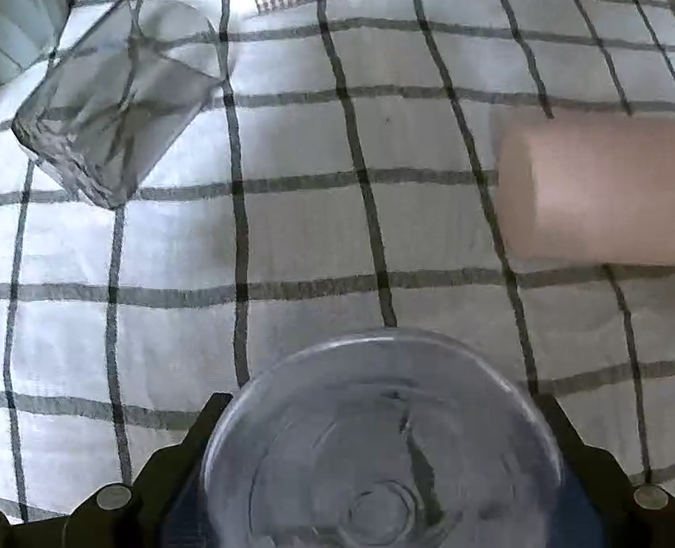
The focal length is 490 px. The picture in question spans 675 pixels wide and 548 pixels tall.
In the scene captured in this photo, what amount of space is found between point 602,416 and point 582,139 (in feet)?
0.408

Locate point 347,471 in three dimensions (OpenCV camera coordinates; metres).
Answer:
(0.001, 0.038, 0.089)

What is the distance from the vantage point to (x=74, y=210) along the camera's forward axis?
0.735 ft

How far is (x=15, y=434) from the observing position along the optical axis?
7.35 inches

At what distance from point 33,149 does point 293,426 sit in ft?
0.586

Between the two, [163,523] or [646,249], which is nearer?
[163,523]

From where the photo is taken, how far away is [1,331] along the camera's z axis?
0.202 metres

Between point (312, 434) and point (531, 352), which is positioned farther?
point (531, 352)

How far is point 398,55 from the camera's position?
257 mm

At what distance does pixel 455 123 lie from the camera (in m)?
0.242

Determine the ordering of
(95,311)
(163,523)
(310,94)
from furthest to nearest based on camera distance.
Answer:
(310,94) > (95,311) > (163,523)

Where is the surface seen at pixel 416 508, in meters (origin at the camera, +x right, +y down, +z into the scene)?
(0.015, 0.046, 0.087)

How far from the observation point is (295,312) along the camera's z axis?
0.209 meters

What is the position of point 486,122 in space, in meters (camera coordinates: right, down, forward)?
(0.078, -0.082, 0.243)

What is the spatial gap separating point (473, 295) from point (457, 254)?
2.1cm

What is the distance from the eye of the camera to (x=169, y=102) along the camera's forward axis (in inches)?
9.38

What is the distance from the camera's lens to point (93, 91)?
0.191 meters

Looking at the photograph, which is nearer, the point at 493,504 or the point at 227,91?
the point at 493,504

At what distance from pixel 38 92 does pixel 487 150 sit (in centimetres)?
22.6

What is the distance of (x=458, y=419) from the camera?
3.67 inches

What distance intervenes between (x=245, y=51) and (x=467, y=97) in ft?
0.423

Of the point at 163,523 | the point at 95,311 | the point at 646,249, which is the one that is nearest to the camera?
the point at 163,523

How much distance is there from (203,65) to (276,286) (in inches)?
5.51
